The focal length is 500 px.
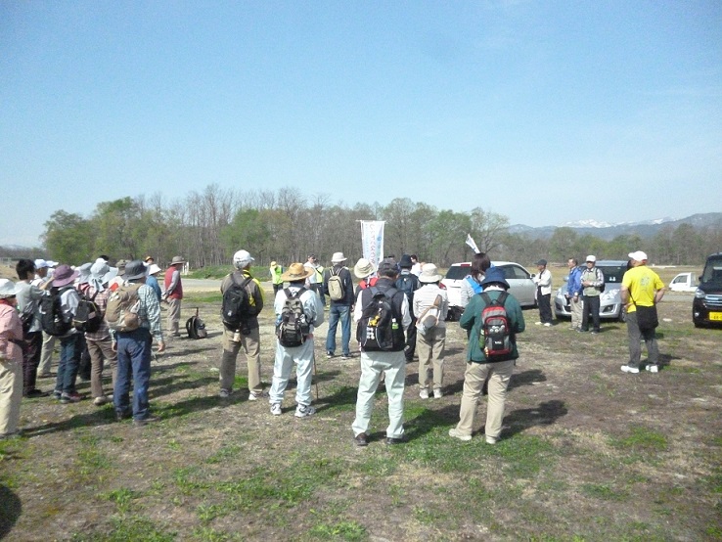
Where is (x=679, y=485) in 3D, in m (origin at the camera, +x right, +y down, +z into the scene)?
(2.80, 1.89, 4.42)

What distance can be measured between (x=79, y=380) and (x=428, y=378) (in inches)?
226

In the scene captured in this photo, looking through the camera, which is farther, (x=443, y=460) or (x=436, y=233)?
(x=436, y=233)

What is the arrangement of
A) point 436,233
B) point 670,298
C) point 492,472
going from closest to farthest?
point 492,472 < point 670,298 < point 436,233

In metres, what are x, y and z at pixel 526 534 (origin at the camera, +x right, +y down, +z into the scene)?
(1.21, 1.92, 3.66)

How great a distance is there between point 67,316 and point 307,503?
14.5 ft

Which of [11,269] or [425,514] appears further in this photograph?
[11,269]

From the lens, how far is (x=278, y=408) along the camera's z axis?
645cm

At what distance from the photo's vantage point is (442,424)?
240 inches

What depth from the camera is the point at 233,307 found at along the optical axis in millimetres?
6691

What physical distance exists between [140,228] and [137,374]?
61.1m

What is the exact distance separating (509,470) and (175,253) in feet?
209

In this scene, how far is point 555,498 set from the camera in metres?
4.21

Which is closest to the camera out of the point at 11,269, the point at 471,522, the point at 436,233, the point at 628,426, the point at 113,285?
the point at 471,522

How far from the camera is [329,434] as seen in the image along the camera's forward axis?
579 centimetres

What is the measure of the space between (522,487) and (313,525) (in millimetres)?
1870

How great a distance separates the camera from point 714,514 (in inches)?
155

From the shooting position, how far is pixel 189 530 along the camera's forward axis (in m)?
3.78

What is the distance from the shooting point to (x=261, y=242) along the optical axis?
61719 millimetres

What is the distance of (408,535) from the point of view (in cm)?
368

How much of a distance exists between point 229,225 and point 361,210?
57.6ft

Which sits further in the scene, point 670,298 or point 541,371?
point 670,298

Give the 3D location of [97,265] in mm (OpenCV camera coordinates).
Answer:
(-3815, -78, 7285)
